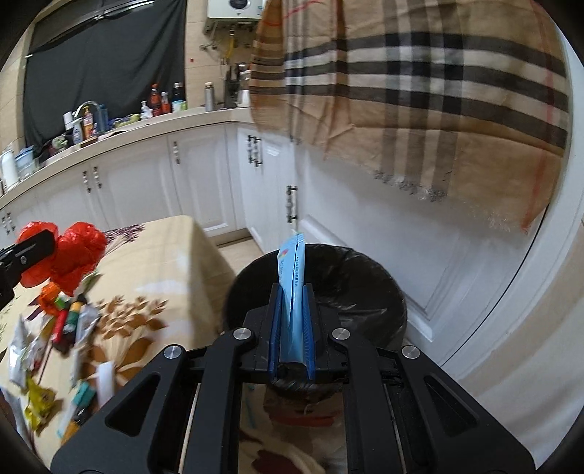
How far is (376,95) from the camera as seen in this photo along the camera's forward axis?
23.9 centimetres

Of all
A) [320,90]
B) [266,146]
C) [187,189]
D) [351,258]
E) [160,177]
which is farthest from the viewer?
[187,189]

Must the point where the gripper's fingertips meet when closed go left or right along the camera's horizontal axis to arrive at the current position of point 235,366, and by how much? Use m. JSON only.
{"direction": "left", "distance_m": 0.019}

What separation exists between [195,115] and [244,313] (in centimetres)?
94.5

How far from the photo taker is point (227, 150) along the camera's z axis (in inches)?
41.54

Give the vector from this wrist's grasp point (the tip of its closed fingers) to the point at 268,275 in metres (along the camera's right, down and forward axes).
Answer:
(-0.045, 0.035, 0.269)

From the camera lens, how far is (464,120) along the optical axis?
0.520 feet

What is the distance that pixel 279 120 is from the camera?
0.505 metres

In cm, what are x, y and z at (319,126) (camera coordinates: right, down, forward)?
(4.6, -18.6, 35.2)

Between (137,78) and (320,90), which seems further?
(137,78)

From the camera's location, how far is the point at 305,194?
59.8cm

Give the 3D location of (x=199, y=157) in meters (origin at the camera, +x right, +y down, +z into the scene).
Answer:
(-0.464, -0.386, 1.005)

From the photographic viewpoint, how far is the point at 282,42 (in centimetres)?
39.2

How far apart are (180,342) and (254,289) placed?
0.204m

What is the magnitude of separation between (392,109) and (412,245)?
0.692ft

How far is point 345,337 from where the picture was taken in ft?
0.237

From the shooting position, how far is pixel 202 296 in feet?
0.838

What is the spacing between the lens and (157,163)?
0.908 meters

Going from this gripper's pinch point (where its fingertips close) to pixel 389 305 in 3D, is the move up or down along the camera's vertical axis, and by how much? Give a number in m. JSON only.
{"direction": "down", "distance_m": 0.074}

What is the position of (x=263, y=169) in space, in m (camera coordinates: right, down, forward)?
(-0.114, -0.250, 0.827)

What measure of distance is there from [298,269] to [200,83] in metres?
1.650

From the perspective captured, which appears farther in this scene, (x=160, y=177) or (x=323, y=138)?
(x=160, y=177)

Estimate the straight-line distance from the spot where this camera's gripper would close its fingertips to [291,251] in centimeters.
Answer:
3.0

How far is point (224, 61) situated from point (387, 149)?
5.114ft

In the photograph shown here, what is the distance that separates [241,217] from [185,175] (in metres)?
0.425

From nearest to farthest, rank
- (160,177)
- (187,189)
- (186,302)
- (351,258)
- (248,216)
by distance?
(186,302), (351,258), (160,177), (187,189), (248,216)
